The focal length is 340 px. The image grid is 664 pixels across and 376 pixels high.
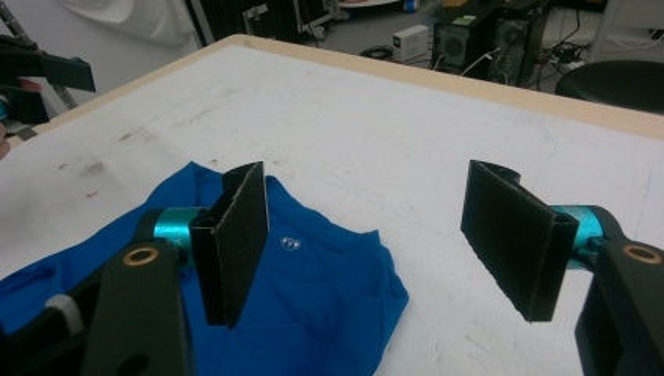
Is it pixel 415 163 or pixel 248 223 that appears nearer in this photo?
pixel 248 223

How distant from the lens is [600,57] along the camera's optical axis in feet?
4.69

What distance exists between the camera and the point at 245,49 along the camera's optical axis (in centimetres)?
64.1

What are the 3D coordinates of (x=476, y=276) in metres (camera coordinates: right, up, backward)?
(0.101, -0.062, -0.235)

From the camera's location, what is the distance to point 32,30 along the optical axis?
1.42m

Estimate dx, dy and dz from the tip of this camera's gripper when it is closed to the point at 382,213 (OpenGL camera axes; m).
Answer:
(0.035, -0.016, -0.177)

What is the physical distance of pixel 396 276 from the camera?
0.23 meters

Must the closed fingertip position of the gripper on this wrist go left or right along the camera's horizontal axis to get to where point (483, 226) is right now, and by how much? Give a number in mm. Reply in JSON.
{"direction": "right", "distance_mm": 34}

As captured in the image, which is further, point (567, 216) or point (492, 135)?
point (492, 135)

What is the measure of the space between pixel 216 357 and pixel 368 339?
9.9 centimetres

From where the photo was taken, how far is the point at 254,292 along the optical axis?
25.0 cm

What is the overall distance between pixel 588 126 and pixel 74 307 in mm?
413

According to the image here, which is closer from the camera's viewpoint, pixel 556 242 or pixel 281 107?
pixel 556 242

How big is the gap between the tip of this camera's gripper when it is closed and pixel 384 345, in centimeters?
12.8

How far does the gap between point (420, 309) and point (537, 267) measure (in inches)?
6.49

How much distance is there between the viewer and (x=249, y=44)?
26.32 inches

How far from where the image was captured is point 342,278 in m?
0.24

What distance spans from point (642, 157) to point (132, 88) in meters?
0.69

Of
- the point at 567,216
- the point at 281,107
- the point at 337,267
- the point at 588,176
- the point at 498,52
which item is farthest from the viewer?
the point at 498,52

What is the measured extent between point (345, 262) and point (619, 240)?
19.5 centimetres

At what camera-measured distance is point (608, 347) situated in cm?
6.2

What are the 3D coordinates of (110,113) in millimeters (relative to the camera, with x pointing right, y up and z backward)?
(-340, 113, -519)

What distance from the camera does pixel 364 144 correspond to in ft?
1.20

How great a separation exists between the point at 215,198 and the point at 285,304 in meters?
0.14

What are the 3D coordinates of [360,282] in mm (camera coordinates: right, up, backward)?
(20, -66, -236)

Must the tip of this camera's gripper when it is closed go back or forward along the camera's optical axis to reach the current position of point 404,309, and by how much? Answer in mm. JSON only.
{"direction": "forward", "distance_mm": 114}

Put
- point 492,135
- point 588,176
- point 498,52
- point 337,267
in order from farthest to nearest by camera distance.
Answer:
point 498,52, point 492,135, point 588,176, point 337,267
